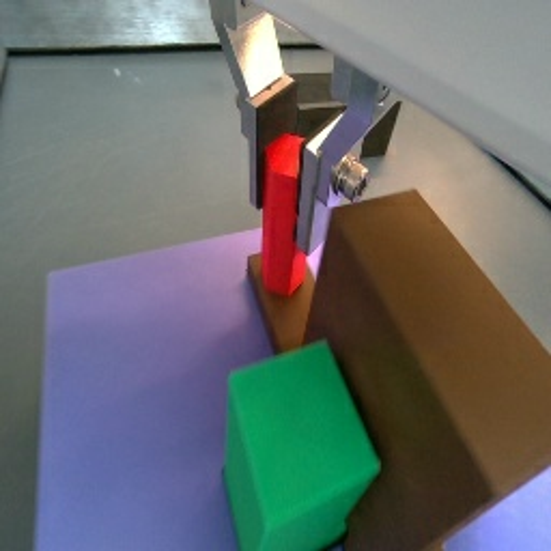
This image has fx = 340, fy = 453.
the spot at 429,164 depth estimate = 38.3 centimeters.
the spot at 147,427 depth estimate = 13.5 centimeters.
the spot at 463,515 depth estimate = 6.5 centimeters.
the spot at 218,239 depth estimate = 19.8 centimeters.
